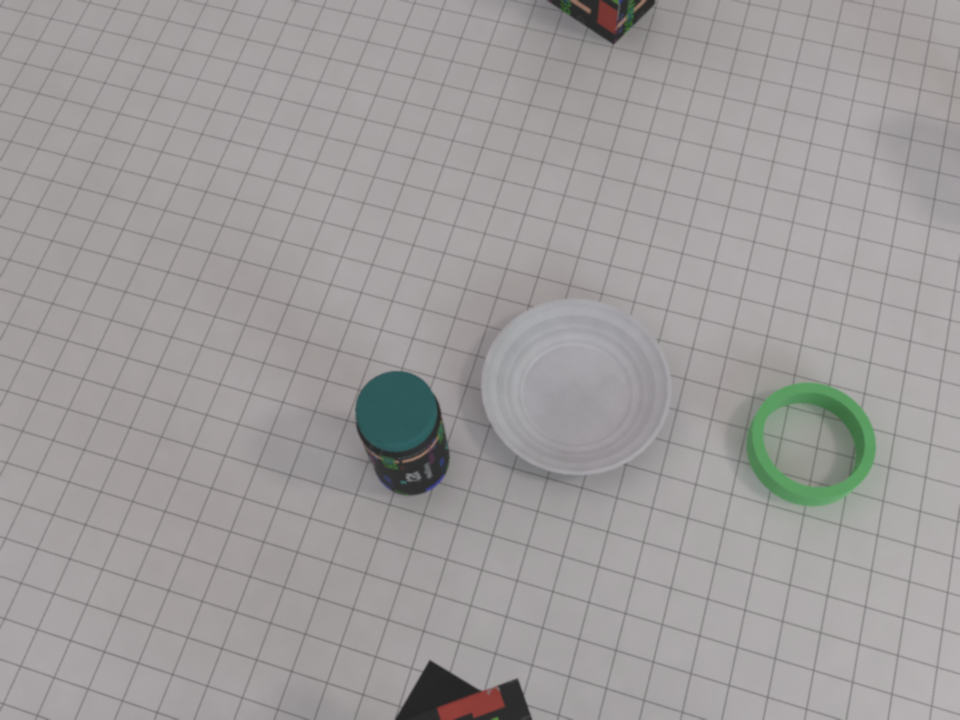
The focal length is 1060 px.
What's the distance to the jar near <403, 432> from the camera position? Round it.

Approximately 71 cm.

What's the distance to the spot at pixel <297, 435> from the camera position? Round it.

Approximately 84 cm.

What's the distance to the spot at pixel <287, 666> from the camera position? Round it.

Approximately 77 cm.

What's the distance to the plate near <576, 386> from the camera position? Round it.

Approximately 85 cm.

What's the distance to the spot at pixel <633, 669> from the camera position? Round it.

Approximately 76 cm.

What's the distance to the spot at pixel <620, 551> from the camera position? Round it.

Approximately 80 cm.

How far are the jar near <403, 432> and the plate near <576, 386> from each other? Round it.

Close to 19 cm.

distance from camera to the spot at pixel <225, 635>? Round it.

About 79 cm.

